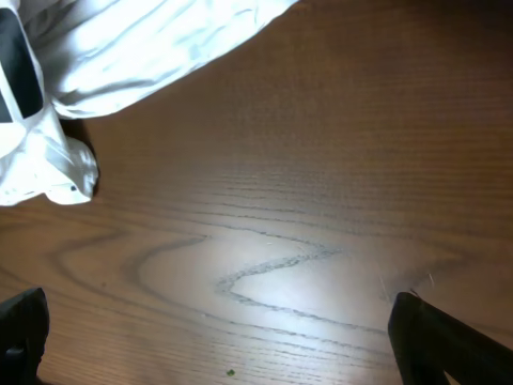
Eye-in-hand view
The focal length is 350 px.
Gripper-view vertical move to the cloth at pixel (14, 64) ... up
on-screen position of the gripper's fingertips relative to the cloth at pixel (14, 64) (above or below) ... below
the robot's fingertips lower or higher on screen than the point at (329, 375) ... higher
